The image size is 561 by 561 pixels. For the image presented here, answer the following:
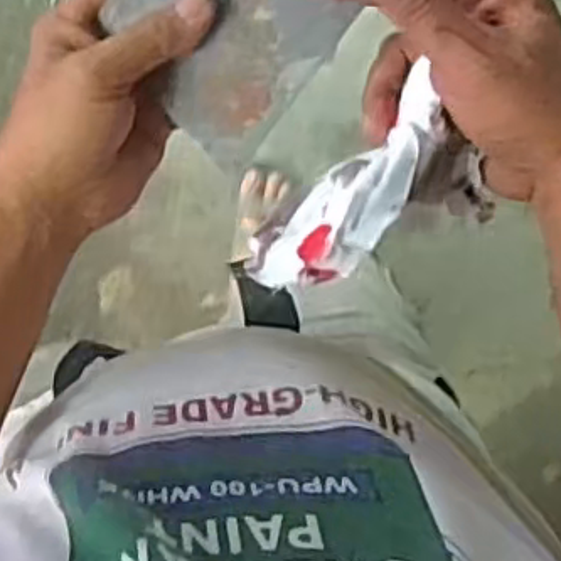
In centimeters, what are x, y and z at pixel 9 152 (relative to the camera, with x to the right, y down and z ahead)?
(-12.3, -5.8, 43.7)

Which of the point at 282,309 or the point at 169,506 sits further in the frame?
the point at 282,309

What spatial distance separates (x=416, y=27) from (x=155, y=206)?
40.22 inches

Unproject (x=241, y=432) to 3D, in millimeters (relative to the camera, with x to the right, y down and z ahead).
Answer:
(-16, 60, 393)

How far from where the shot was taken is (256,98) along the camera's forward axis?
1.502ft

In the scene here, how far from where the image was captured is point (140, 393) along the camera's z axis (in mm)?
426

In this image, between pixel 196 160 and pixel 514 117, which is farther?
pixel 196 160

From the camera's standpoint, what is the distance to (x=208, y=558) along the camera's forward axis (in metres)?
0.328

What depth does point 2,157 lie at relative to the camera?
0.438 m

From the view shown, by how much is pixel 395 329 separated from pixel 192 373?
0.318 metres

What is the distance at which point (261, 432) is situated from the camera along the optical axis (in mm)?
392

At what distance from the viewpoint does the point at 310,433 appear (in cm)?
38.9

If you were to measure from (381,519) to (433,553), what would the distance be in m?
0.028

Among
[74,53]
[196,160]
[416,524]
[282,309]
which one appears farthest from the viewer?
[196,160]

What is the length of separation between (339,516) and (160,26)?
0.226 meters

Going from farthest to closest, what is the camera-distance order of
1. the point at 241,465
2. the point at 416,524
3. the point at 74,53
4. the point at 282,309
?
the point at 282,309 → the point at 74,53 → the point at 241,465 → the point at 416,524

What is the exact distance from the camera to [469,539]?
327 mm

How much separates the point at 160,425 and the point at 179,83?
0.163m

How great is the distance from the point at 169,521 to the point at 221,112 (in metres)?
0.201

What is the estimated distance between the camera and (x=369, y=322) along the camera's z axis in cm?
71.3

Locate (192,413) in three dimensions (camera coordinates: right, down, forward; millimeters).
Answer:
(-36, 55, 405)

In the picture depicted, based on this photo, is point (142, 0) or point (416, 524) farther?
point (142, 0)

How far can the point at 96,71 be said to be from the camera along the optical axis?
425 millimetres
